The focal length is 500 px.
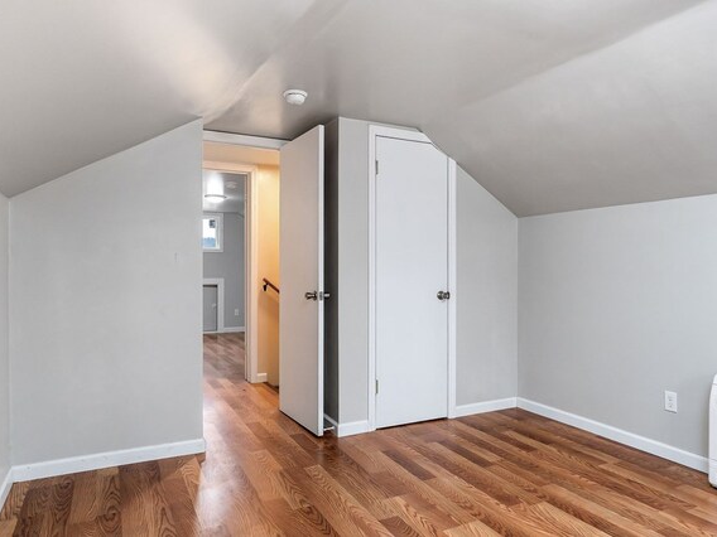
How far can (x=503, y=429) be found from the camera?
3445mm

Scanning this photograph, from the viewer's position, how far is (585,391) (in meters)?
3.41

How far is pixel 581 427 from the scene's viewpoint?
3422mm

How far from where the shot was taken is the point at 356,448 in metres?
3.07

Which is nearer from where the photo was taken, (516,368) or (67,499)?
(67,499)

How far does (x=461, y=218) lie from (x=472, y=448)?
1643 mm

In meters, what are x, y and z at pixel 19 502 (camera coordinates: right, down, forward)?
(-1.59, 1.10, 2.34)

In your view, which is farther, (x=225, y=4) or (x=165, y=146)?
(x=165, y=146)

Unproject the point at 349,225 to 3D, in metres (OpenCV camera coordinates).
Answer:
(-0.06, -0.29, 3.35)

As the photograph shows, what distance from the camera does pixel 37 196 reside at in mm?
2620

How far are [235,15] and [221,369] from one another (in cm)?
453

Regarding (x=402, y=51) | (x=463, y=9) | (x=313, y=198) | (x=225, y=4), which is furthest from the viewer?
(x=313, y=198)

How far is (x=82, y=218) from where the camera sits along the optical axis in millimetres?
2709

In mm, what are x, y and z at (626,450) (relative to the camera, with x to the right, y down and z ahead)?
(1622, 1104, 3026)

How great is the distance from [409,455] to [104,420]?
1733 mm

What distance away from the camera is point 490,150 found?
11.2 ft

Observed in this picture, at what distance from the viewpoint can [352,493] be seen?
2.45 m

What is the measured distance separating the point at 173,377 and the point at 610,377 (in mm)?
2731

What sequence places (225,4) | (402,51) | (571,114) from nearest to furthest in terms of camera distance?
(225,4) < (402,51) < (571,114)

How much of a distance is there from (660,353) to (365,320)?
180 cm

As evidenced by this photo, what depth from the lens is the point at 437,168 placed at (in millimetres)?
3661

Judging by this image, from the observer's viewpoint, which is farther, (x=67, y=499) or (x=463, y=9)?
(x=67, y=499)

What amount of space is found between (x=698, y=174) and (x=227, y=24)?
2441 millimetres
